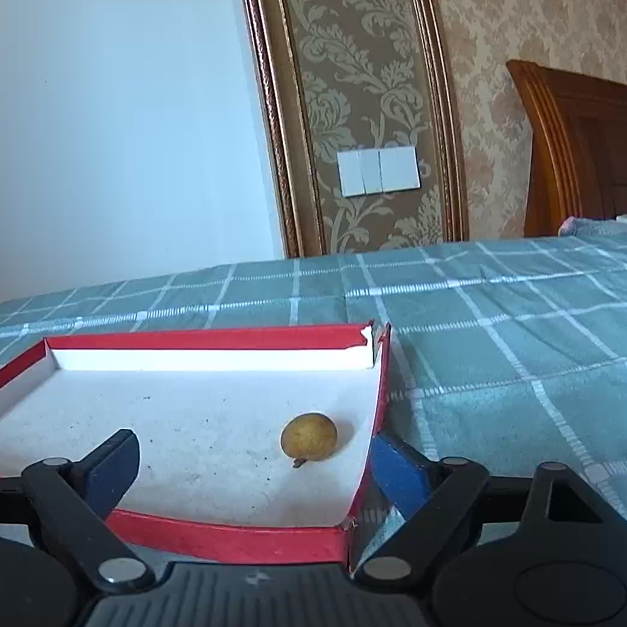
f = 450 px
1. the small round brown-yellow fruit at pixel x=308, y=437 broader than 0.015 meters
yes
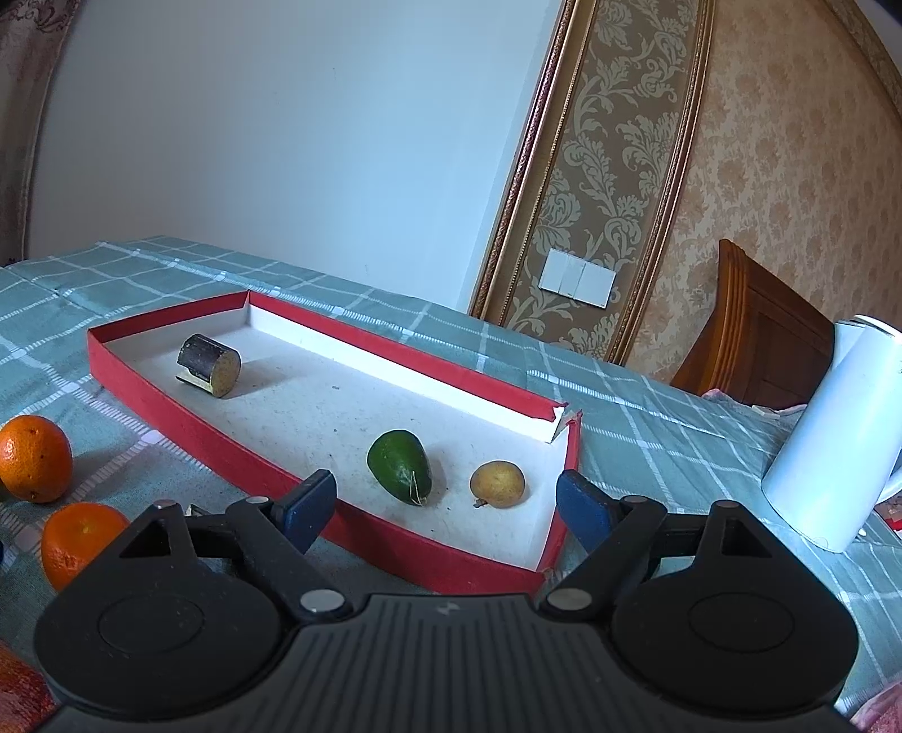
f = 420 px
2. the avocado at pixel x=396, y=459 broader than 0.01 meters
yes
